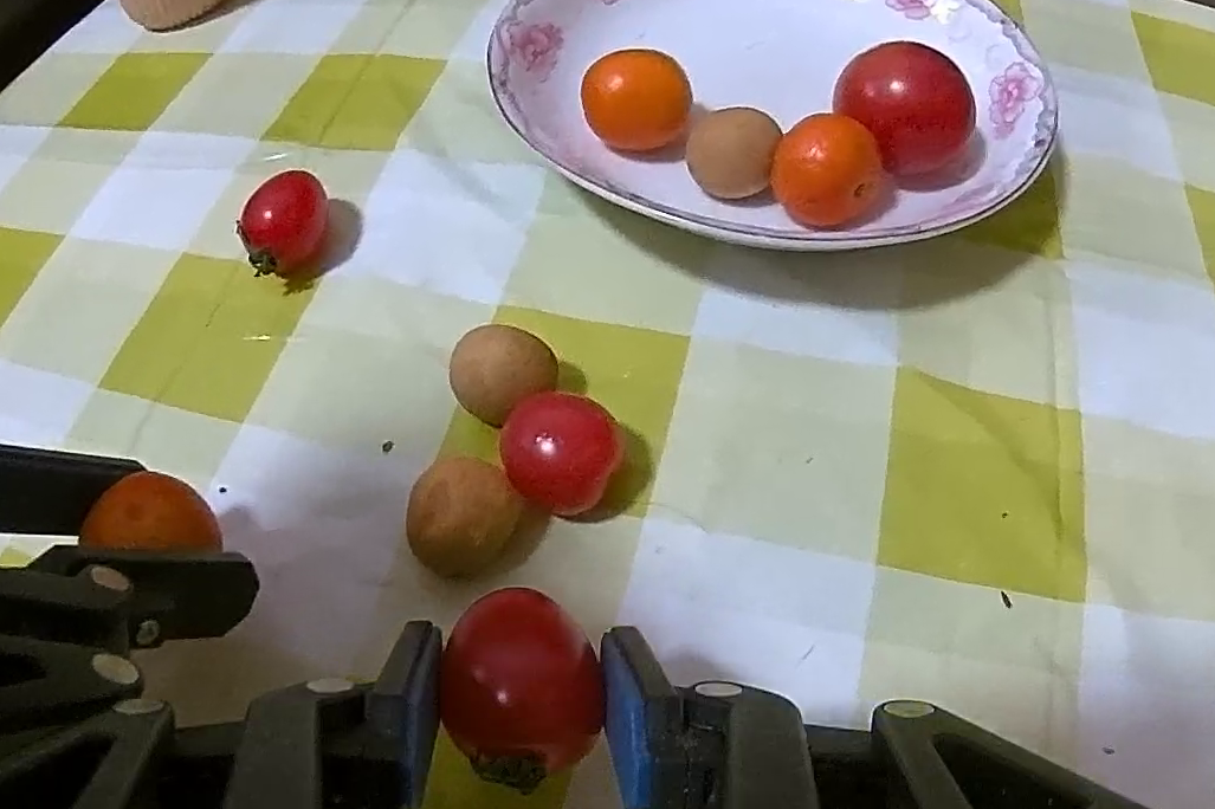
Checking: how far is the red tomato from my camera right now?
5.2 inches

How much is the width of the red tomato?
1.1 inches

